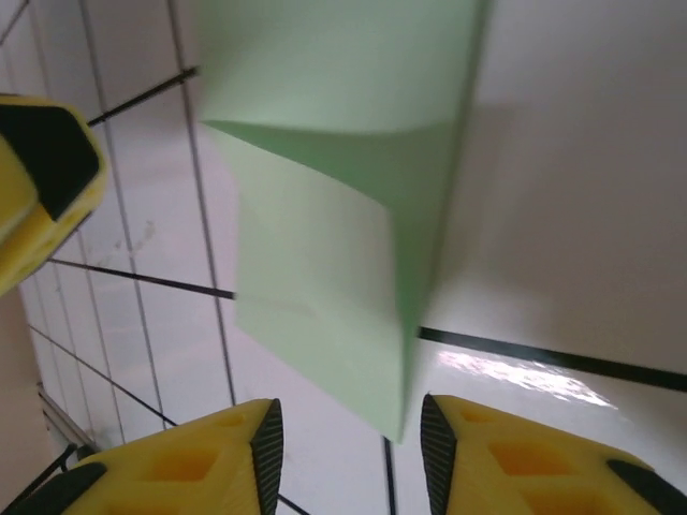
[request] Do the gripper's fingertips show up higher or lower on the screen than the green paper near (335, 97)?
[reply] lower
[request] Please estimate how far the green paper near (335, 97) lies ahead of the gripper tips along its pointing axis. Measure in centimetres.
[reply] 7.3
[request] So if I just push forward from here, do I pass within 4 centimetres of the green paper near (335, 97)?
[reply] no
